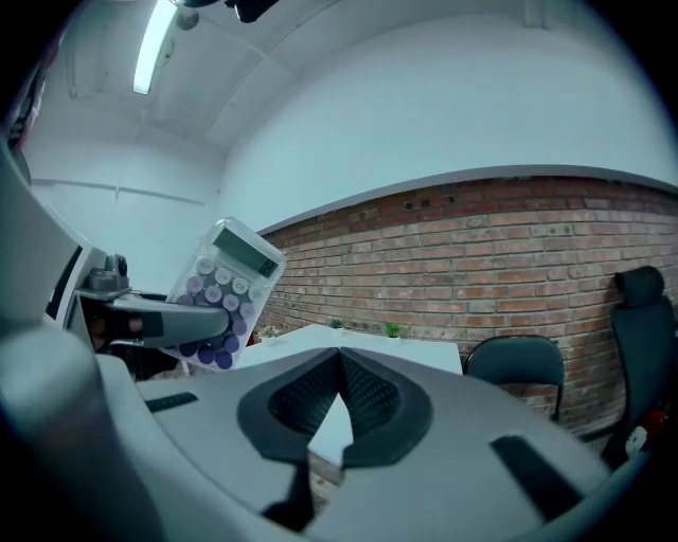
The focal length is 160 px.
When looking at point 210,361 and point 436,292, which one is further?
point 436,292

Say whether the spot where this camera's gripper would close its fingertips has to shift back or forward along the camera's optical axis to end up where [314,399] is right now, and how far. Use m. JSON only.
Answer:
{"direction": "back", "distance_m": 0.030}

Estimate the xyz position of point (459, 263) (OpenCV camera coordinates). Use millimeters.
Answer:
(484, -23, 558)

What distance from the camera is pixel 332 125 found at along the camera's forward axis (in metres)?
0.75

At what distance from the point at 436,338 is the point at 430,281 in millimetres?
249

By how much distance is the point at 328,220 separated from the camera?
93.0cm

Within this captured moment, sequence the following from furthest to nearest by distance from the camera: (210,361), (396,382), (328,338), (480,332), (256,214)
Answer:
(256,214) > (328,338) > (480,332) > (210,361) > (396,382)

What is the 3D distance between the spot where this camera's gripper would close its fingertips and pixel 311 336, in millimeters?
735

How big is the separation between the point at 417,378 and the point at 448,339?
2.278 ft

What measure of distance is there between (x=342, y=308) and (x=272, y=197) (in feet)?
2.95

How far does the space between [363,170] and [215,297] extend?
737 mm

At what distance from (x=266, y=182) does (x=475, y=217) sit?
1358mm

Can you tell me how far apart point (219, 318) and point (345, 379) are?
12.1 cm

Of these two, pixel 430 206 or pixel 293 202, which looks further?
pixel 293 202

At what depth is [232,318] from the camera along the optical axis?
0.14 m

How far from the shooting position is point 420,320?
0.64m

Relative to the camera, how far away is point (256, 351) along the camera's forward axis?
571 mm

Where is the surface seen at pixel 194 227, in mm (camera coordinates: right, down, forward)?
(-1905, -548, 1637)

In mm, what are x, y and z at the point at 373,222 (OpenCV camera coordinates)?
(170, -230, 774)

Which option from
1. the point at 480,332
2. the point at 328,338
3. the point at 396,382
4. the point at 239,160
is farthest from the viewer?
the point at 239,160

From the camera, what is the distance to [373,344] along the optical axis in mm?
647

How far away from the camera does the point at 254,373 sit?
67 millimetres

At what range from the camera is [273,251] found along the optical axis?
0.17 m

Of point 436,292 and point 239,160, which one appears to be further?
point 239,160

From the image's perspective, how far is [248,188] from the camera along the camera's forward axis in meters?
1.29

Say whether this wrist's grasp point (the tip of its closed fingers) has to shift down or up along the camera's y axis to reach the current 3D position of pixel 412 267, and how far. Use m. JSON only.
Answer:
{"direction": "up", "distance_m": 0.059}

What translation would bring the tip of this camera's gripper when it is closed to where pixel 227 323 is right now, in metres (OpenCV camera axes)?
(-0.103, 0.001, 0.027)
